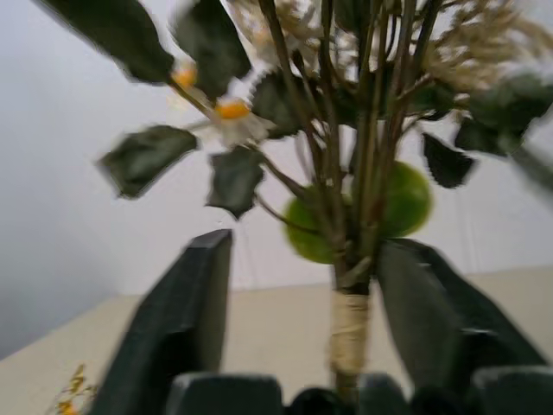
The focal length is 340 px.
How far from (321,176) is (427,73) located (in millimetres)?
49

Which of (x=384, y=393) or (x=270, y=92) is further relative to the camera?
(x=270, y=92)

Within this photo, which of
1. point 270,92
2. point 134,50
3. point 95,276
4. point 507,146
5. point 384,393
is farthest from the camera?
point 95,276

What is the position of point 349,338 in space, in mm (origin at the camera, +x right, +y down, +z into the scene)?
(26, 44, 114)

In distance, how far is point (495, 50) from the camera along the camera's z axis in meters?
0.119

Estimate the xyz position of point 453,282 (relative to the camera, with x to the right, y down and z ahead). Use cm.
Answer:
(4.0, 1.7, 7.5)

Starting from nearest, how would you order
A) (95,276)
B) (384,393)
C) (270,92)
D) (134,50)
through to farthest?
(384,393), (134,50), (270,92), (95,276)

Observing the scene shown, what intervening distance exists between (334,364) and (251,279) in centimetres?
59.6

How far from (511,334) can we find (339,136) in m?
0.067

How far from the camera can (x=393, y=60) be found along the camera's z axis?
0.106m

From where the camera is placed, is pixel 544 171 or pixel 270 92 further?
pixel 544 171

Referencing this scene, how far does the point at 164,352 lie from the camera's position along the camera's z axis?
63mm

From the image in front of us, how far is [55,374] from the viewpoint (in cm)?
56.3

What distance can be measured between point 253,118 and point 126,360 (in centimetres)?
7.1

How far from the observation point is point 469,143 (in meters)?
0.140

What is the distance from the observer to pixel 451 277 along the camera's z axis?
0.076 meters

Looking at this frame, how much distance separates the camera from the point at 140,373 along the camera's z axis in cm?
5.8

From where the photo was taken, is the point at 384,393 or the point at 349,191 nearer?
the point at 384,393

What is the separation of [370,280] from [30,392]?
25.06 inches

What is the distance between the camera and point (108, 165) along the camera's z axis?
10.6 centimetres

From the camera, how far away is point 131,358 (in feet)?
0.198

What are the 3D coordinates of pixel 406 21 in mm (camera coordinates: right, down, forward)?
(40, -54, 99)

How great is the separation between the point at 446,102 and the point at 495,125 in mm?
18
